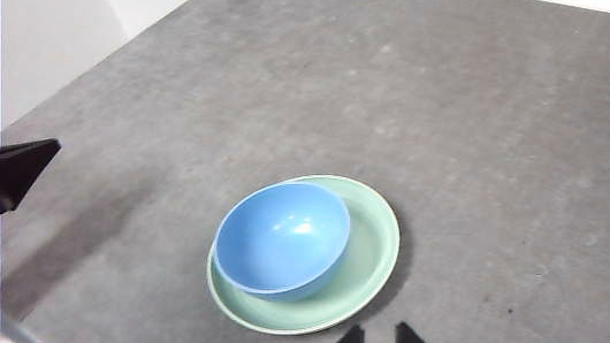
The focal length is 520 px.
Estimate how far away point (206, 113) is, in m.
0.736
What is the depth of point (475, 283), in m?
0.511
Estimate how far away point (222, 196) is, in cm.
63.1
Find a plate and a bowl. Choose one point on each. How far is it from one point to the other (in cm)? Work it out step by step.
Plate: pixel (375, 248), depth: about 54.5 cm
Bowl: pixel (283, 241), depth: about 55.6 cm
Offset in the image plane: about 9.9 cm
Depth offset = 55.6 - 54.5 = 1.1 cm
Distance = sqrt(offset in the image plane^2 + depth offset^2) = sqrt(9.9^2 + 1.1^2) = 10.0 cm
